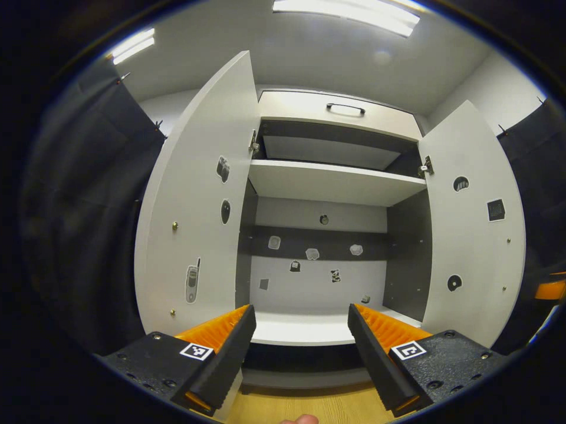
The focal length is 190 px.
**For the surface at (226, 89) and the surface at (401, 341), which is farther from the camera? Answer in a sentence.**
It's the surface at (226, 89).

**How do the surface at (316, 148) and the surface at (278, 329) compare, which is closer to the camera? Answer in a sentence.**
That's the surface at (278, 329).

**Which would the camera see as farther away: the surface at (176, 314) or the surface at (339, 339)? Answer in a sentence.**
The more distant is the surface at (339, 339).

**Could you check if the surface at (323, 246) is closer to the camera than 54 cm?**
yes

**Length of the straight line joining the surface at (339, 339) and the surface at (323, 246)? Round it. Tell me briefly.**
Looks like 21 cm.

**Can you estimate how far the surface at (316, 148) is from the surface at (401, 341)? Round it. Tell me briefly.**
approx 33 cm

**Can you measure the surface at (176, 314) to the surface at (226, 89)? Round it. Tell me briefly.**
Estimated: 18 cm.

